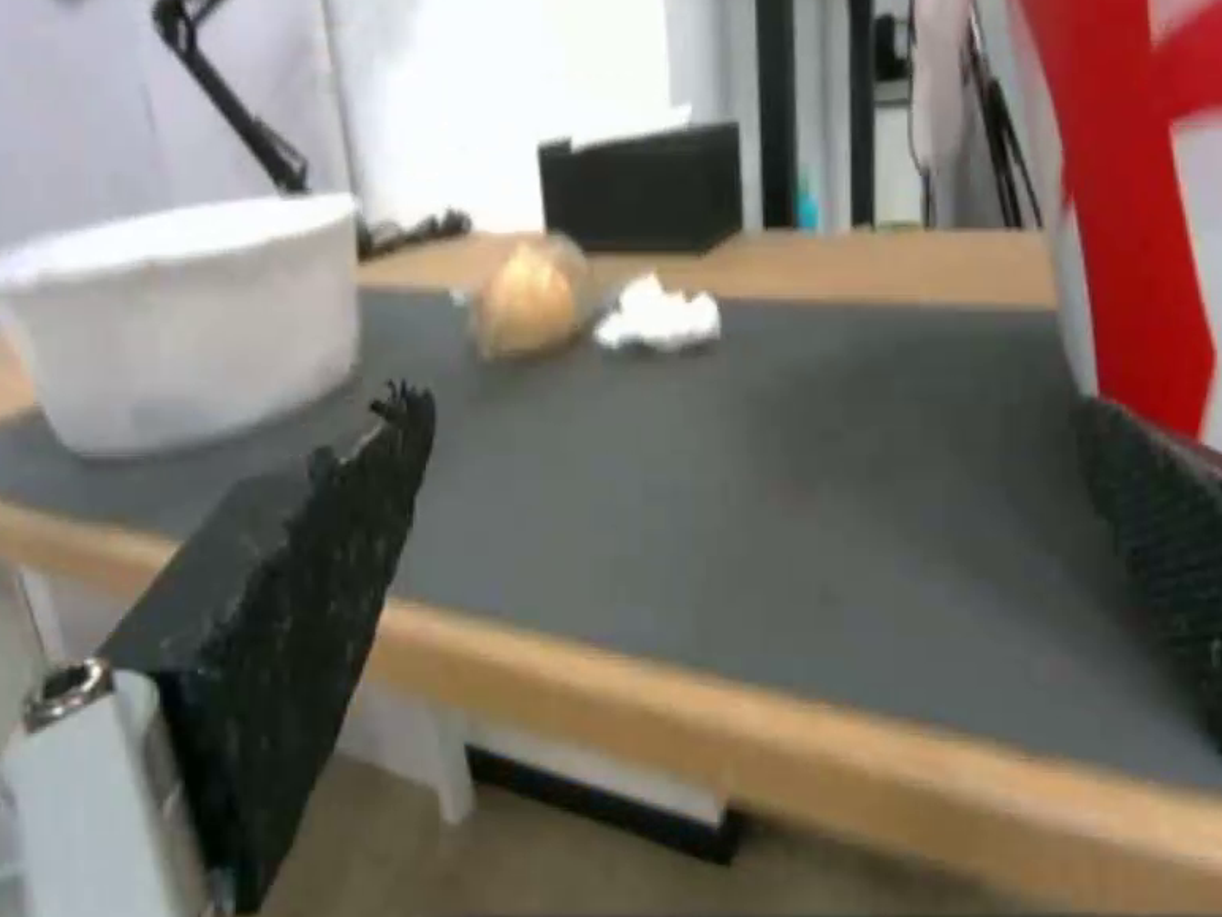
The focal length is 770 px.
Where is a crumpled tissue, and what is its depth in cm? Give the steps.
Pixel: (657, 319)
Endpoints: (656, 350), (658, 279)
Size in the image = √((658 − 656)² + (350 − 279)²) = 71 px
Physical size ≈ 5.4 cm
Distance = focal length × physical size / size in the image = 770 × 5.4 / 71 = 58.6 cm
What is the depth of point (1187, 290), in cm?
20.8
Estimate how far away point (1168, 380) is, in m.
0.22
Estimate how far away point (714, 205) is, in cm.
84.8
